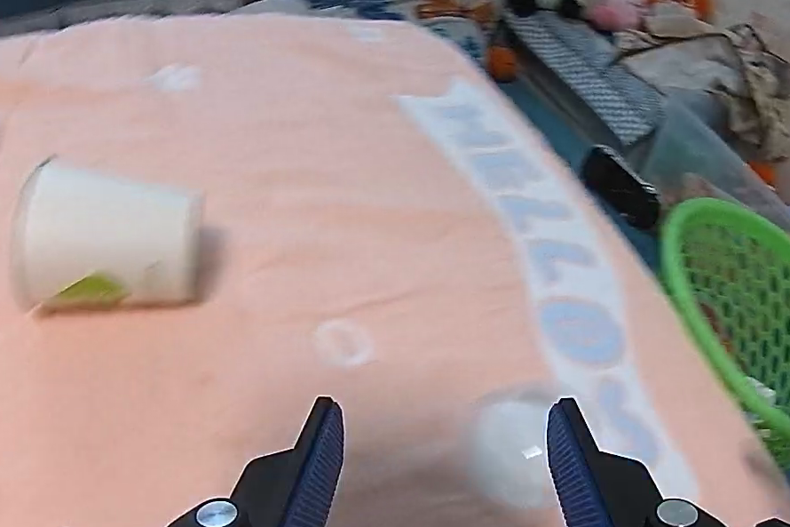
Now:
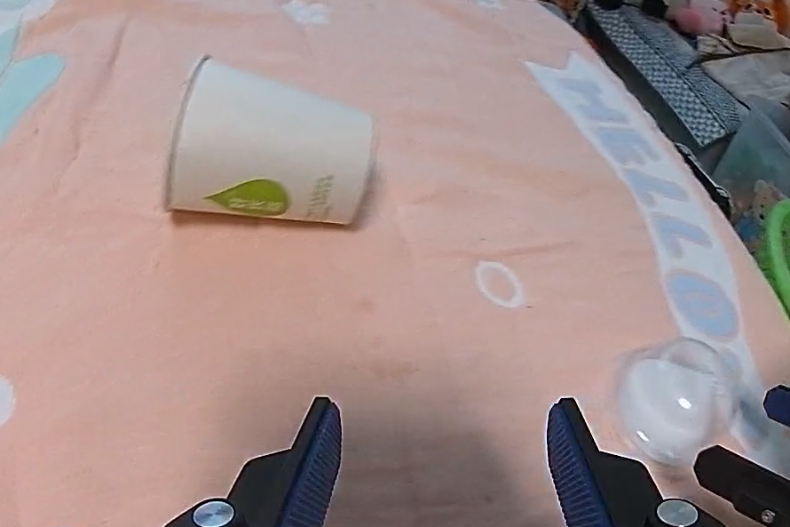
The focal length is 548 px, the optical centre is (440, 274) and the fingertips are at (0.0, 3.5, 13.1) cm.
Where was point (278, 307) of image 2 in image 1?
[130, 388]
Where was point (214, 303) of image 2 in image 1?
[76, 389]
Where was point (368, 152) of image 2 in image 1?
[189, 233]
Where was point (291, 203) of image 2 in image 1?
[130, 291]
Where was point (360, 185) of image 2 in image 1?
[185, 265]
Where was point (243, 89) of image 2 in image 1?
[72, 190]
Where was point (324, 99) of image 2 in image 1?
[147, 188]
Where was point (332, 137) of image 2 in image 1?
[152, 225]
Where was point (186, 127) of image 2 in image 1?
[29, 234]
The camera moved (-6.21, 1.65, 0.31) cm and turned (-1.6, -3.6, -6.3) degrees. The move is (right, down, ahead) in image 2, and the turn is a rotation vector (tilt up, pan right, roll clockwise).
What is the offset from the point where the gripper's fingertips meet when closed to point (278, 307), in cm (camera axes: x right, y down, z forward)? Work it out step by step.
Same point in image 1: (130, 388)
Lens distortion: too large to triangulate
Estimated depth ≈ 21.5 cm
Right of the camera ≈ -6.6 cm
Down from the camera ≈ 1.3 cm
From the fingertips = (right, down, depth) - fingertips = (-6.6, 1.3, 21.5) - (0.0, 3.5, 13.1) = (-6.6, -2.2, 8.4) cm
Between the fingers? no
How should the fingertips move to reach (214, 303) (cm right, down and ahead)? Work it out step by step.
Same point in image 1: (76, 389)
Lens distortion: too large to triangulate
Estimated depth ≈ 20.6 cm
Right of the camera ≈ -9.1 cm
Down from the camera ≈ 1.2 cm
From the fingertips = (right, down, depth) - fingertips = (-9.1, 1.2, 20.6) - (0.0, 3.5, 13.1) = (-9.1, -2.3, 7.5) cm
Between the fingers? no
